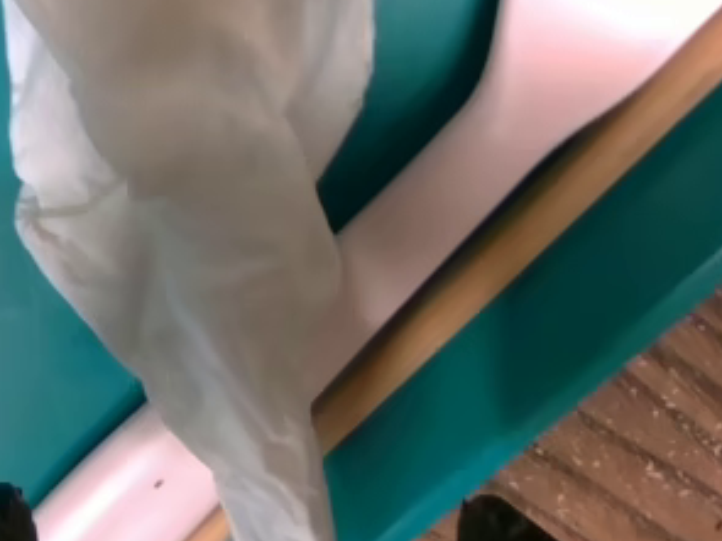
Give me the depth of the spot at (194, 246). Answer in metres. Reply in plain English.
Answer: The range from the camera to the spot at (194, 246) is 0.082 m.
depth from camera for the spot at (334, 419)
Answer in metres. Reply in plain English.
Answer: The range from the camera to the spot at (334, 419) is 0.118 m.
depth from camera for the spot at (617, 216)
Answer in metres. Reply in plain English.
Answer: From the viewpoint of this photo, the spot at (617, 216) is 0.111 m away.
